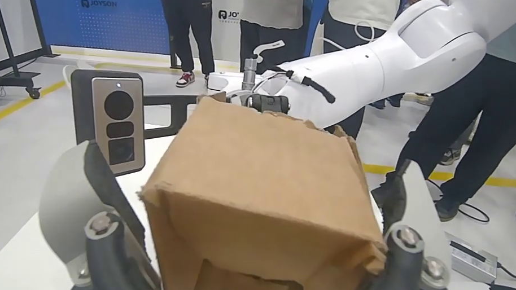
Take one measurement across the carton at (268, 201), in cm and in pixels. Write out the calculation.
Actual size ~ 7.7 cm
Edges: (151, 232), (365, 177)
Size in the image = sqrt((365 - 151)**2 + (232 - 177)**2) = 221 px
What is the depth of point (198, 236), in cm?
8.6
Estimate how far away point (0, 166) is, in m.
1.373
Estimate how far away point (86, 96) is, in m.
0.161
